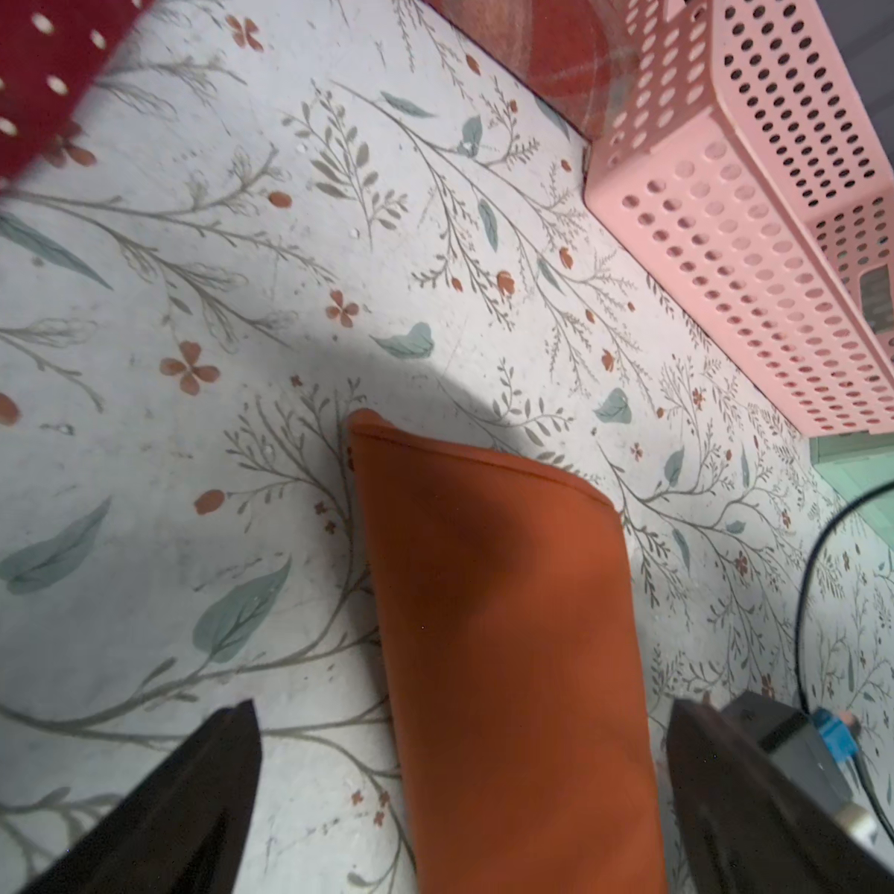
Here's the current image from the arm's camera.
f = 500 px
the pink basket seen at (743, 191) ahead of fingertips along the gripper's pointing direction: 21.4 cm
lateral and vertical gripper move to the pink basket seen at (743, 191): 14.3 cm to the right / 8.1 cm up
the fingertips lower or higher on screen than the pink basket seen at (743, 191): lower
